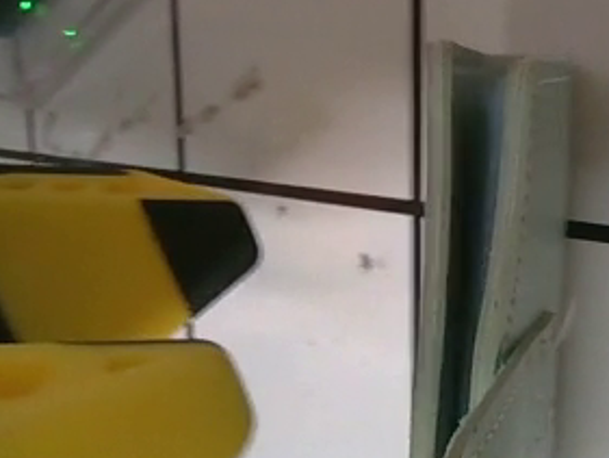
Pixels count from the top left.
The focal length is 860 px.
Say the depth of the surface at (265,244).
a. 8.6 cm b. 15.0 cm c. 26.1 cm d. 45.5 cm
c
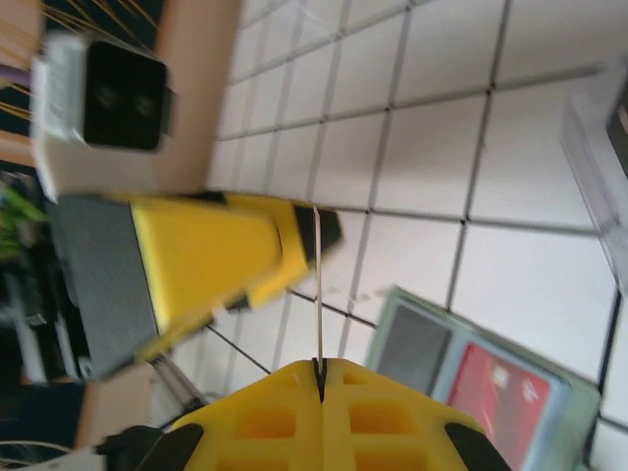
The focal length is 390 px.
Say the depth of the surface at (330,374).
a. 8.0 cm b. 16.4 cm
a
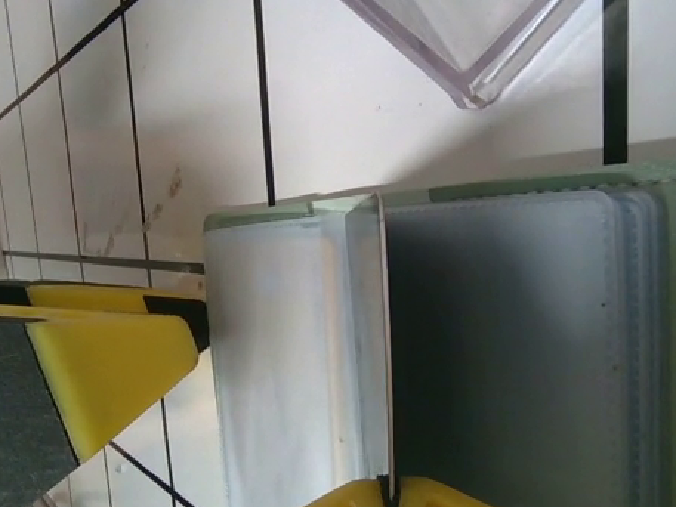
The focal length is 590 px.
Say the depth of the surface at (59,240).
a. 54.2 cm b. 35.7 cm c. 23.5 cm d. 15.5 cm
b
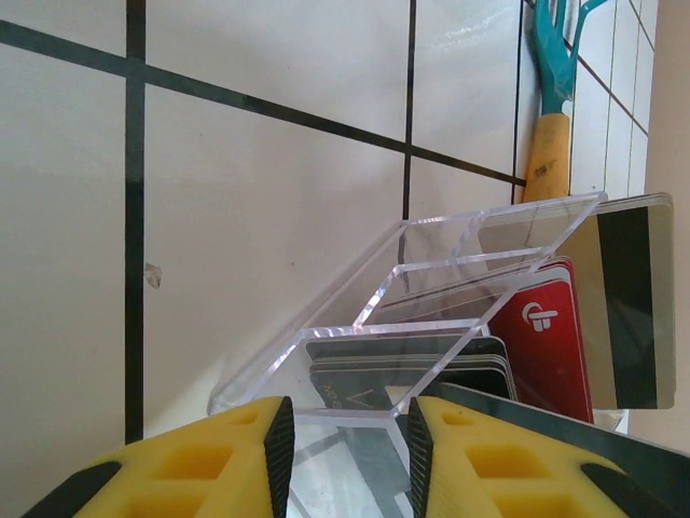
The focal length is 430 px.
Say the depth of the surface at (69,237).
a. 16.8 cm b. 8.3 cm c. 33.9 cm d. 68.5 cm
b
